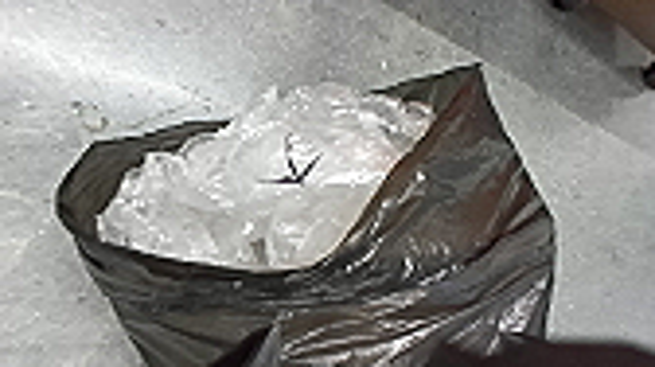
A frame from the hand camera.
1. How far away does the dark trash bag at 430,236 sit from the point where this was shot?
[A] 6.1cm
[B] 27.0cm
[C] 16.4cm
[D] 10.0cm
C
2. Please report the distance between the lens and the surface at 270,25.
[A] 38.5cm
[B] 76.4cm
A
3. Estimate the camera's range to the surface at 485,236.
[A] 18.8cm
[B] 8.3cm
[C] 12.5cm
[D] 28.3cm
A
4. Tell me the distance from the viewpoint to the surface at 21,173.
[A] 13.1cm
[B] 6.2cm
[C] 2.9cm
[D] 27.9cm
D
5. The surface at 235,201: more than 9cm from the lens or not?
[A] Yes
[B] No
A
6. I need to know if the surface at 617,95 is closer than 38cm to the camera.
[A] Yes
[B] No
B
